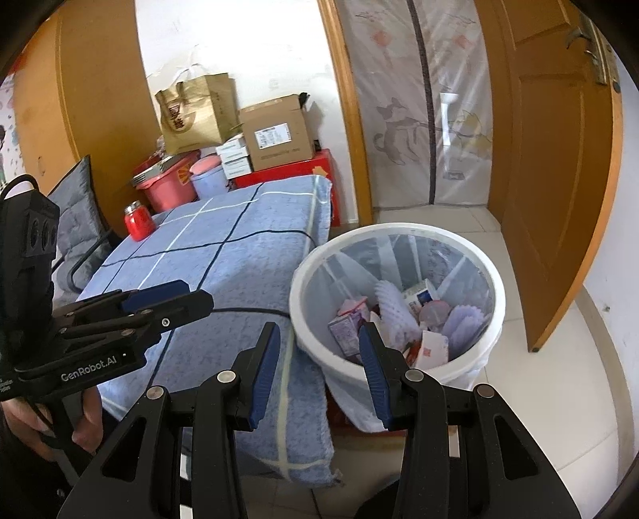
Tell me the width of the white foam sleeve in the real world. (in cm) 3.9 cm wide.
Please tell me whether the red jar or the white foam sleeve is farther from the camera. My answer is the red jar.
